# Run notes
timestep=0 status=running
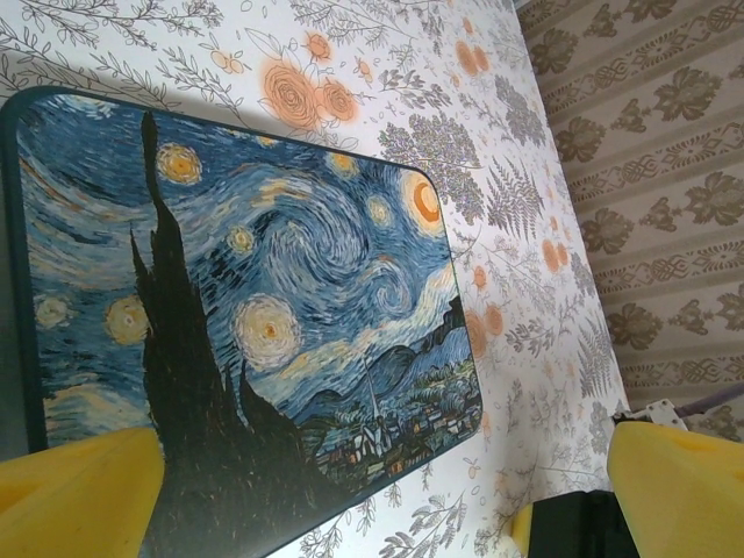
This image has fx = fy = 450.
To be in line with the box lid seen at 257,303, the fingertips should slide 3.8cm to the left.
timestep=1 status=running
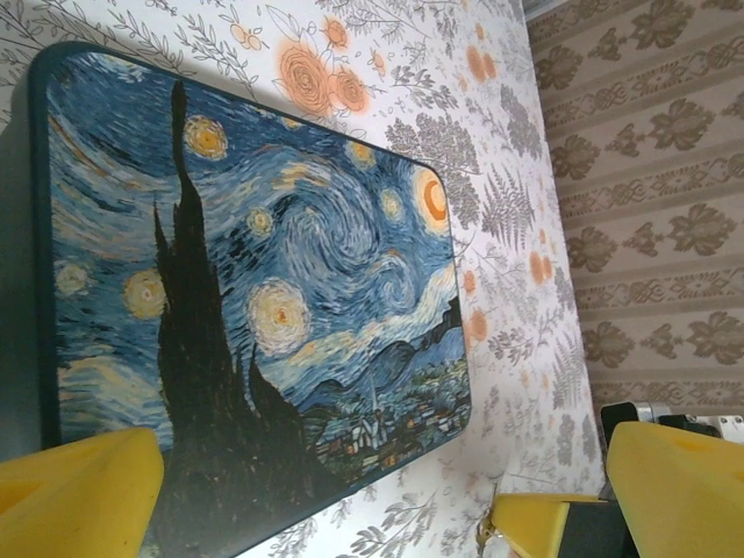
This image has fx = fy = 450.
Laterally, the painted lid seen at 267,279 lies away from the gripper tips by 3.4cm to the left.
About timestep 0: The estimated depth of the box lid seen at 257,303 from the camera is 13.8cm.
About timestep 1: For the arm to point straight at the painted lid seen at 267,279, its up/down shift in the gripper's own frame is 1.3cm up.
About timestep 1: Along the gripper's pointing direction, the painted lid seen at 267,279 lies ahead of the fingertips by 5.2cm.
